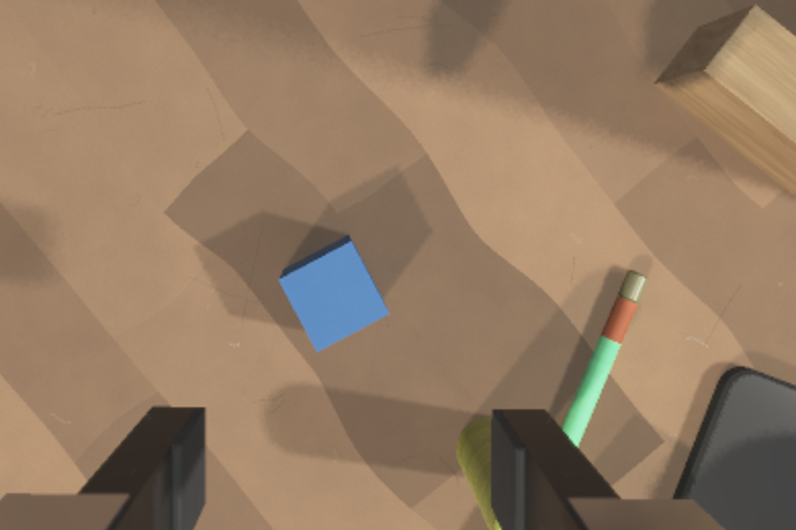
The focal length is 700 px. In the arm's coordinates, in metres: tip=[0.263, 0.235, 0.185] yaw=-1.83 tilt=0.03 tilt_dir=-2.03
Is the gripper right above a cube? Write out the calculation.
Cube: pixel (332, 293)
Going straight down, the gripper lands at: (340, 336)
Gap right in the picture ≈ -0.004 m
Gap up in the picture ≈ 0.023 m
Picture right, in the arm's axes = (cos(yaw), sin(yaw)) = (cos(-1.83), sin(-1.83)) = (-0.256, -0.967)
Picture up, in the arm's axes = (-sin(yaw), cos(yaw)) = (0.967, -0.256)
Move = gap right × picture right + gap up × picture up = -0.004 × (-0.256, -0.967) + 0.023 × (0.967, -0.256) = (0.023, -0.002) m
New position = tip + move = (0.263, 0.235) + (0.023, -0.002) = (0.286, 0.233) m
Distance to move = √(0.023² + (-0.002)²) = 0.023 m
Lined up (within 0.02 m)? 0.023 ≥ 0.02, so no
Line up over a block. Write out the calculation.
Block: pixel (774, 103)
Going straight down, the gripper lands at: (340, 336)
Gap right in the picture ≈ 0.150 m
Gap up in the picture ≈ 0.090 m
Picture right, in the arm's axes = (cos(yaw), sin(yaw)) = (cos(-1.83), sin(-1.83)) = (-0.256, -0.967)
Picture up, in the arm's axes = (-sin(yaw), cos(yaw)) = (0.967, -0.256)
Move = gap right × picture right + gap up × picture up = 0.150 × (-0.256, -0.967) + 0.090 × (0.967, -0.256) = (0.049, -0.168) m
New position = tip + move = (0.263, 0.235) + (0.049, -0.168) = (0.312, 0.067) m
Distance to move = √(0.049² + (-0.168)²) = 0.175 m
Already lined up (within 0.02 m)? 0.175 ≥ 0.02, so no
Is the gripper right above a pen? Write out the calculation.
Pen: pixel (604, 355)
Going straight down, the gripper lands at: (340, 336)
Gap right in the picture ≈ 0.104 m
Gap up in the picture ≈ -0.006 m
Picture right, in the arm's axes = (cos(yaw), sin(yaw)) = (cos(-1.83), sin(-1.83)) = (-0.256, -0.967)
Picture up, in the arm's axes = (-sin(yaw), cos(yaw)) = (0.967, -0.256)
Move = gap right × picture right + gap up × picture up = 0.104 × (-0.256, -0.967) + (-0.006) × (0.967, -0.256) = (-0.032, -0.099) m
New position = tip + move = (0.263, 0.235) + (-0.032, -0.099) = (0.231, 0.136) m
Distance to move = √((-0.032)² + (-0.099)²) = 0.104 m
Lined up (within 0.02 m)? 0.104 ≥ 0.02, so no
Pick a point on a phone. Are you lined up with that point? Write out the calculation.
Phone: pixel (780, 473)
Going straight down, the gripper lands at: (340, 336)
Gap right in the picture ≈ 0.174 m
Gap up in the picture ≈ -0.052 m
Picture right, in the arm's axes = (cos(yaw), sin(yaw)) = (cos(-1.83), sin(-1.83)) = (-0.256, -0.967)
Picture up, in the arm's axes = (-sin(yaw), cos(yaw)) = (0.967, -0.256)
Move = gap right × picture right + gap up × picture up = 0.174 × (-0.256, -0.967) + (-0.052) × (0.967, -0.256) = (-0.095, -0.155) m
New position = tip + move = (0.263, 0.235) + (-0.095, -0.155) = (0.168, 0.080) m
Distance to move = √((-0.095)² + (-0.155)²) = 0.182 m
Lined up (within 0.02 m)? 0.182 ≥ 0.02, so no
